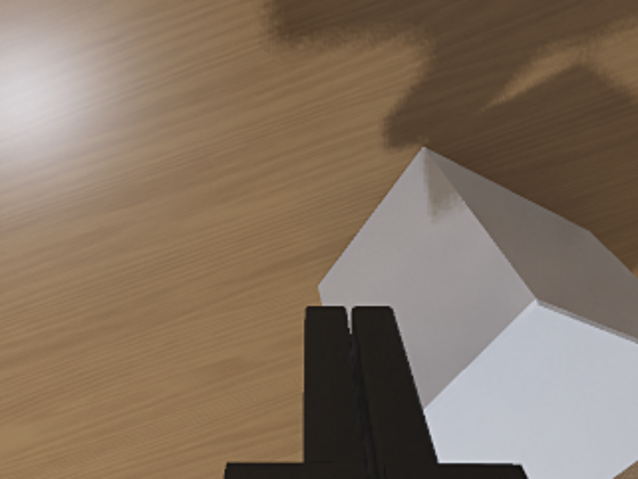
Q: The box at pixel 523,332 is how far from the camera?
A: 11.2 centimeters
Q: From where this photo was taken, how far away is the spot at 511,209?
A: 15.5 centimeters
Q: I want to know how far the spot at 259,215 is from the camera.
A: 16.4 centimeters
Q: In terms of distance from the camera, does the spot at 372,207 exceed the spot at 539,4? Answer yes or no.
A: Yes
